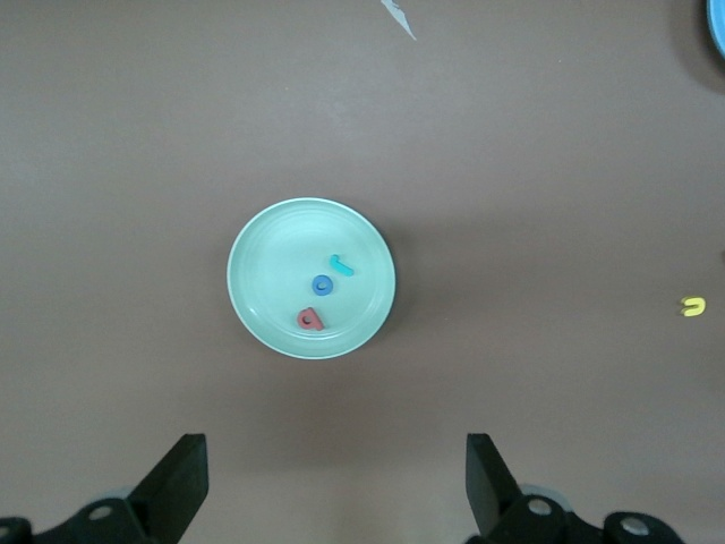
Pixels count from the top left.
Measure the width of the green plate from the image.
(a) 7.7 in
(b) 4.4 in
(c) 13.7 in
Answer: a
